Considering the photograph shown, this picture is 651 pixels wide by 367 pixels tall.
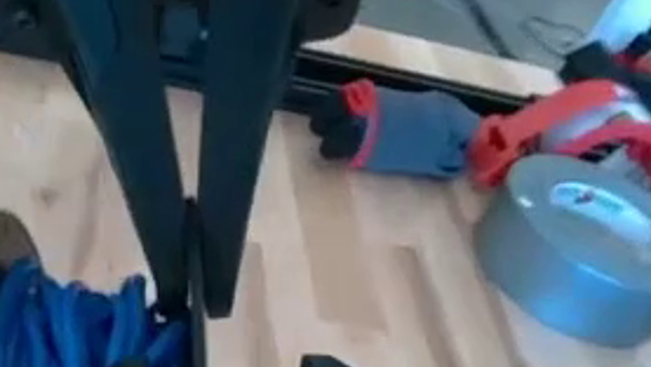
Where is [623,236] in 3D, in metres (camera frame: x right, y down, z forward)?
(0.186, 0.036, 0.537)

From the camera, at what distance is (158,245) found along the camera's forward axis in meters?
0.11

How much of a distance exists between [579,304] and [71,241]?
31.1 centimetres

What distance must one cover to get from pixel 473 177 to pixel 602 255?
0.434 feet

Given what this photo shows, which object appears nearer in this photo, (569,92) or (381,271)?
(381,271)

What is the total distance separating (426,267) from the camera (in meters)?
0.52

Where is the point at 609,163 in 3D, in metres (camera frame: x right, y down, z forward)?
(0.204, -0.012, 0.621)

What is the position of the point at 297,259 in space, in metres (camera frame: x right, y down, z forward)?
(-0.019, 0.048, 0.475)

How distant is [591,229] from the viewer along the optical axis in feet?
1.73

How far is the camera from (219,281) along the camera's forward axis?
11.8 cm

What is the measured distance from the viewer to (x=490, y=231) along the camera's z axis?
1.779 feet

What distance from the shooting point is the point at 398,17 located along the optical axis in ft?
9.88

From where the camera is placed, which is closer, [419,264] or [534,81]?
[419,264]

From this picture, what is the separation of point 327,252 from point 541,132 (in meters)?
0.20

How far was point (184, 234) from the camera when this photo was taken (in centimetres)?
11.6

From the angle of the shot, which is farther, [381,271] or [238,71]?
[381,271]

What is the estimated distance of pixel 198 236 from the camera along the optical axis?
11.7cm

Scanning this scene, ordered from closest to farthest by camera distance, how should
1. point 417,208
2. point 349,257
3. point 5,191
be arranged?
point 5,191 → point 349,257 → point 417,208

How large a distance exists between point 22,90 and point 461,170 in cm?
33.3

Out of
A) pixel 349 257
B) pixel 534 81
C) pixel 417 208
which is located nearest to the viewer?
pixel 349 257

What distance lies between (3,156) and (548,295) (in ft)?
1.15

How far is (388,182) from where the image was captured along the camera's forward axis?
0.58 m

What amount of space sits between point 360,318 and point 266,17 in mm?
347
